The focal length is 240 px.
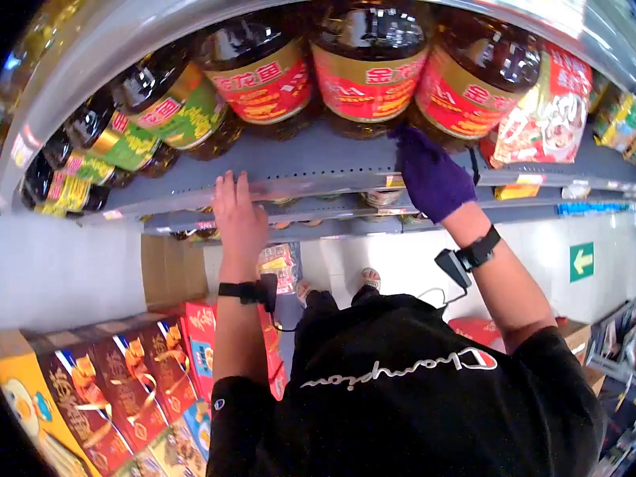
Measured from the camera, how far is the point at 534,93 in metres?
0.24

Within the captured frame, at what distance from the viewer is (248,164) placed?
476 millimetres

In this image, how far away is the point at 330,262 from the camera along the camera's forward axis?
4.490 ft

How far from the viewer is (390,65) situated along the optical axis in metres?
0.20

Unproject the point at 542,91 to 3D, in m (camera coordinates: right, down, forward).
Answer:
(0.406, -0.269, 0.235)

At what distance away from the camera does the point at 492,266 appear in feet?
0.93

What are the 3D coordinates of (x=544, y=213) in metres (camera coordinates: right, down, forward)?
(1.401, -0.139, 1.017)

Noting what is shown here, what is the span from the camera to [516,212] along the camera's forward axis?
1041 mm

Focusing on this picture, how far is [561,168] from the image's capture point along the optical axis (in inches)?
13.70

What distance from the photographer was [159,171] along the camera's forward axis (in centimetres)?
48.5

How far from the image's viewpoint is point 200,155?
0.46m

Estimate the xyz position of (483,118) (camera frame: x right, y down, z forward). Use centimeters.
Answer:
(22.2, -16.2, 24.4)
